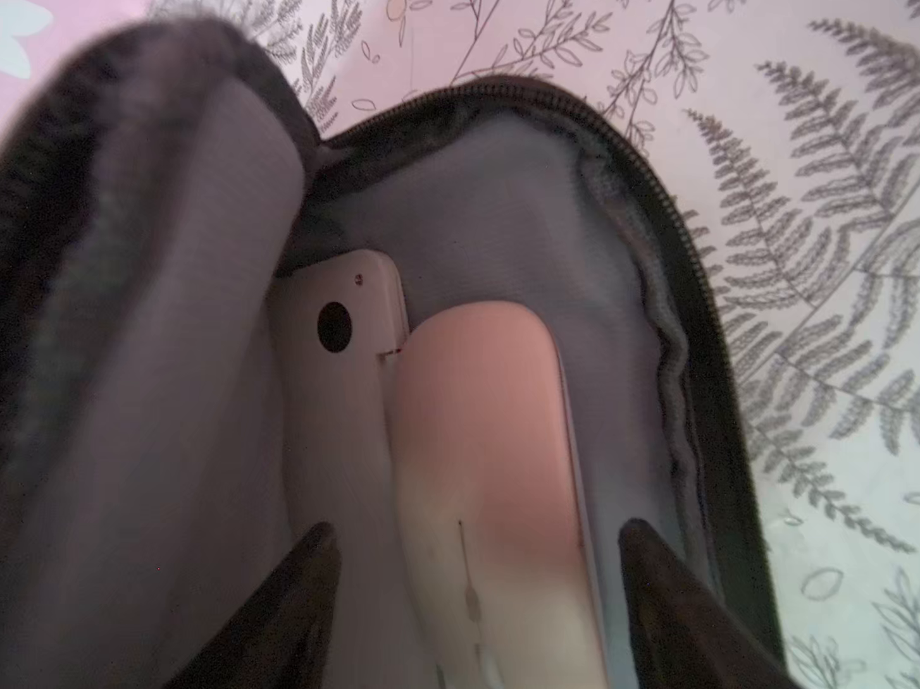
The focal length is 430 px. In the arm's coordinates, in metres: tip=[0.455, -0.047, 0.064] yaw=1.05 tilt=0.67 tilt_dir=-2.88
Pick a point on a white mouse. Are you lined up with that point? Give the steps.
White mouse: at (481, 429)
Spot straight below the gripper: (508, 527)
Error right in the image ~ -0.008 m
Error up in the image ~ 0.022 m
Image right, in the arm's axes = (cos(yaw), sin(yaw)) = (cos(1.05), sin(1.05)) = (0.498, 0.867)
Image up, in the arm's axes = (-sin(yaw), cos(yaw)) = (-0.867, 0.498)
Move = error right * image right + error up * image up = -0.008 * (0.498, 0.867) + 0.022 * (-0.867, 0.498) = (-0.023, 0.004) m
New position = tip + move = (0.455, -0.047) + (-0.023, 0.004) = (0.432, -0.043) m
Length of the move = sqrt((-0.023)**2 + 0.004**2) = 0.023 m
Lined up (within 0.02 m)? 0.023 >= 0.02, so no
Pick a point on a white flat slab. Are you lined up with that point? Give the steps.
White flat slab: at (336, 363)
Spot straight below the gripper: (508, 527)
Error right in the image ~ -0.063 m
Error up in the image ~ 0.034 m
Image right, in the arm's axes = (cos(yaw), sin(yaw)) = (cos(1.05), sin(1.05)) = (0.498, 0.867)
Image up, in the arm's axes = (-sin(yaw), cos(yaw)) = (-0.867, 0.498)
Move = error right * image right + error up * image up = -0.063 * (0.498, 0.867) + 0.034 * (-0.867, 0.498) = (-0.061, -0.038) m
New position = tip + move = (0.455, -0.047) + (-0.061, -0.038) = (0.394, -0.085) m
Length of the move = sqrt((-0.061)**2 + (-0.038)**2) = 0.072 m
Lined up (within 0.02 m)? 0.072 >= 0.02, so no
